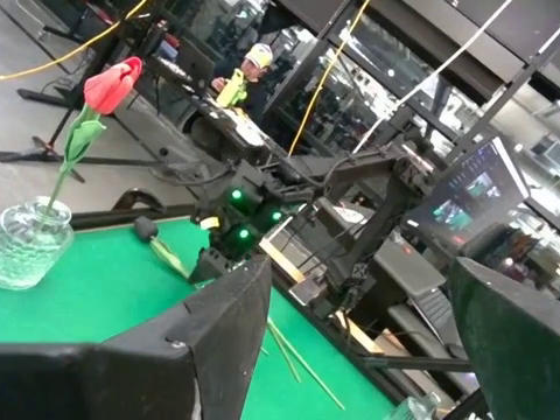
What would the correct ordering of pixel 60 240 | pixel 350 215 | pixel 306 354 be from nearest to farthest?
pixel 60 240, pixel 306 354, pixel 350 215

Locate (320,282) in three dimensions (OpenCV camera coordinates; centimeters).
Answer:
(10.6, 18.8, 96.6)

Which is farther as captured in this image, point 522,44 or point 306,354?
point 522,44

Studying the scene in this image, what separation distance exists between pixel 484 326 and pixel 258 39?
12.969ft

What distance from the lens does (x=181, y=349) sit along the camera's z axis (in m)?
0.062

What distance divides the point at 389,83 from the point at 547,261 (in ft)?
6.923

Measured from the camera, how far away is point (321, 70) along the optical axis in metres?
3.566

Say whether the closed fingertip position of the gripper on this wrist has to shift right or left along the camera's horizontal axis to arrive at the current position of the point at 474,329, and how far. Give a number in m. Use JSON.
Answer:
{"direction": "right", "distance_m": 0.024}

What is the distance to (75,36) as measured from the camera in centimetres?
360.0

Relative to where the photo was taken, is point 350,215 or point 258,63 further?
point 258,63

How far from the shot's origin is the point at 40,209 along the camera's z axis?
1.481ft

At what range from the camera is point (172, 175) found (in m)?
3.103

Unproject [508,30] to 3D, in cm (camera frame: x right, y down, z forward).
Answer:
(182.9, -144.1, 284.8)

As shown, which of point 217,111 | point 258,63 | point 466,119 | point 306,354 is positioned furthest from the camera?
point 466,119

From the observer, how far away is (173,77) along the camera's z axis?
2.233m

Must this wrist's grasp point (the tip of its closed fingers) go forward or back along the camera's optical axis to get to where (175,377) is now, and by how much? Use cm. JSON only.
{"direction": "back", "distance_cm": 4.9}

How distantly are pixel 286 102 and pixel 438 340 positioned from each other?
9.944 feet

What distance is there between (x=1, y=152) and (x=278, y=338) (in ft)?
6.559

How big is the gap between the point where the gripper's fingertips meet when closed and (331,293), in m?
0.762

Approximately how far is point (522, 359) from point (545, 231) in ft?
12.086

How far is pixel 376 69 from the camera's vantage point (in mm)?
3432

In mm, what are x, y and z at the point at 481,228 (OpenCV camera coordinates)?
(800, 72, 1422)

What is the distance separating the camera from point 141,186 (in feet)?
8.712

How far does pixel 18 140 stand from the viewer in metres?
2.208

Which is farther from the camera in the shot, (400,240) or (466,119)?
(466,119)

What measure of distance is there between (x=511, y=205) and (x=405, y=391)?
0.919m

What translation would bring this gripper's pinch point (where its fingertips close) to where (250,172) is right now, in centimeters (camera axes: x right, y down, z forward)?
(-6.4, -7.6, 46.1)
